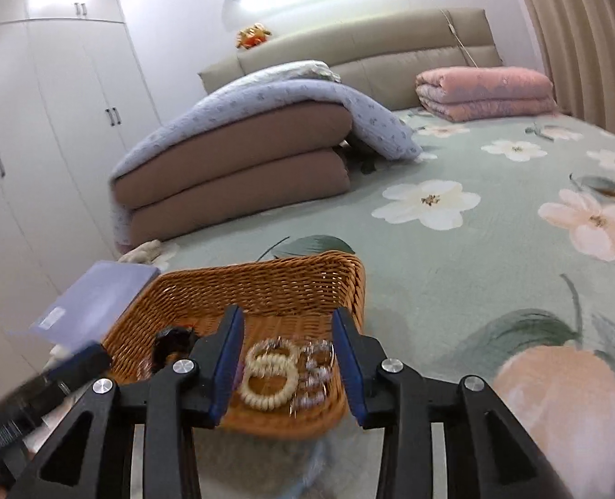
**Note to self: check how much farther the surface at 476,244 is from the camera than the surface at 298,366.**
9.1 cm

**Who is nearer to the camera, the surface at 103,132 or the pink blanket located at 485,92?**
the pink blanket located at 485,92

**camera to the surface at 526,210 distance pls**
34.0 cm

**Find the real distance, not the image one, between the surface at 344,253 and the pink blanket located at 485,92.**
107.9 cm

